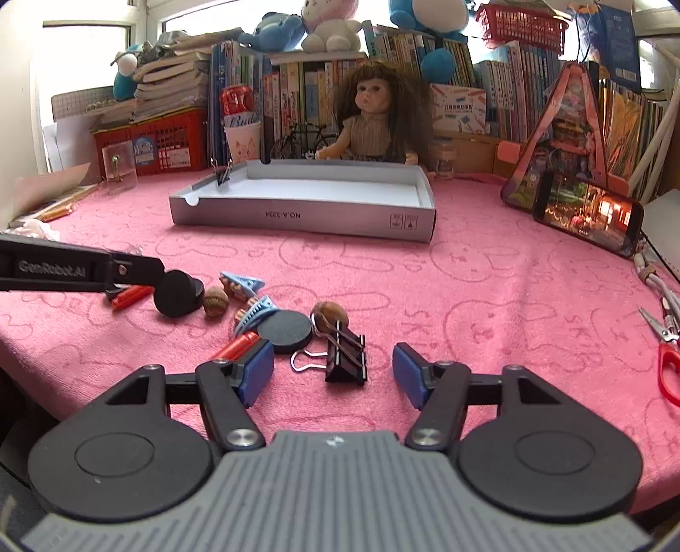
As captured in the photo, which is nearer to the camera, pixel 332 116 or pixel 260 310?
pixel 260 310

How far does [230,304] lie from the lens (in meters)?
0.216

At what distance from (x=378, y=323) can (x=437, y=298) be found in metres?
0.056

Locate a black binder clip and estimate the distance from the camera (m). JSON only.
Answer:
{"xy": [347, 361], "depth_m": 0.158}

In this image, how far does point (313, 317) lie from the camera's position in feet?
0.640

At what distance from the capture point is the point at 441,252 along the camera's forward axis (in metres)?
0.293

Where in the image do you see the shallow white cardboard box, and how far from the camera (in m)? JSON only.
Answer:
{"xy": [298, 219], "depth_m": 0.319}

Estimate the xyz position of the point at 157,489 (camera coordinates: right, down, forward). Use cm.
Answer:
(-3.0, 3.6, 3.7)

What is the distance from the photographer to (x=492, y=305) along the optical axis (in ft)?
0.710

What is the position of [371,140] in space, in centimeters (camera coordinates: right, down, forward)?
(6.3, -23.5, 53.5)

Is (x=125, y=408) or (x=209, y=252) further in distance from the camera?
(x=209, y=252)

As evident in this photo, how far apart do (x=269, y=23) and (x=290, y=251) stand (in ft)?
2.117

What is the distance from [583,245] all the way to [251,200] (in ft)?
1.354

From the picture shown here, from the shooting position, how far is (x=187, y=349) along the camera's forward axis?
0.177 m

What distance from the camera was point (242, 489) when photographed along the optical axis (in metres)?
0.041

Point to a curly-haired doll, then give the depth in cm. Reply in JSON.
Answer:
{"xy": [374, 119], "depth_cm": 51.6}

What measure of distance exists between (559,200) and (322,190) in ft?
1.140

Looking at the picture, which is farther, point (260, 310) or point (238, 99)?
point (238, 99)

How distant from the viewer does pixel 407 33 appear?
0.533 meters

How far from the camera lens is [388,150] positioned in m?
0.528
